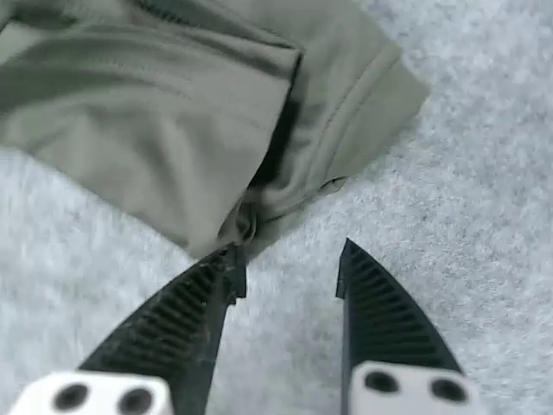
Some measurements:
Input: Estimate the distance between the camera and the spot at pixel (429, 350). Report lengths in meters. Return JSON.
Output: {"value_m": 0.085}
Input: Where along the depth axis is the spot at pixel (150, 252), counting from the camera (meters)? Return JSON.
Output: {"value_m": 0.202}
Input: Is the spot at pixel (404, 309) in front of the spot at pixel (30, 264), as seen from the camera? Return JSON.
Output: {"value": true}
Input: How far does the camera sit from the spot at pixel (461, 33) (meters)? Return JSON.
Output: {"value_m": 0.165}
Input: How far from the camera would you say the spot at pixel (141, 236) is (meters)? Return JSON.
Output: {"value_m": 0.199}
